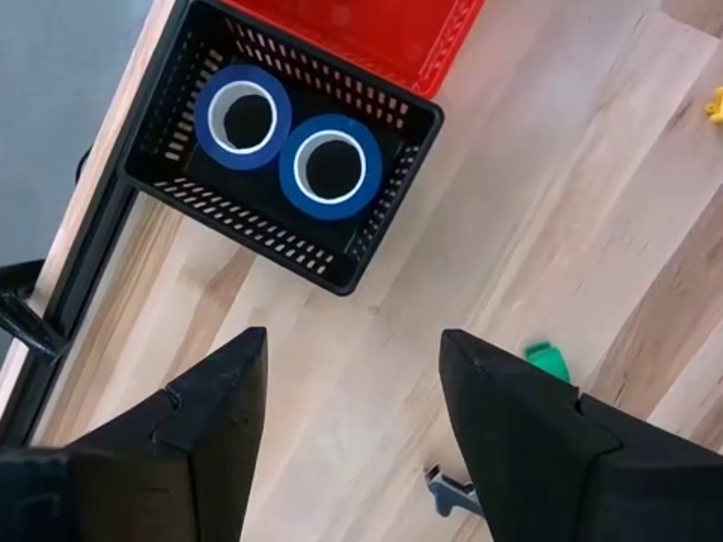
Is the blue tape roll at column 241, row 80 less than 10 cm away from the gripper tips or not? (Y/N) N
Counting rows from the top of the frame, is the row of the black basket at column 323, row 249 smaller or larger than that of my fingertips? smaller
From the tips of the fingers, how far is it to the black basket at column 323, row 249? 20.8 cm
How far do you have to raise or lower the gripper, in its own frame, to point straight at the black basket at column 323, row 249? down 3.6 cm
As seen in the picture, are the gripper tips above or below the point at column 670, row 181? below
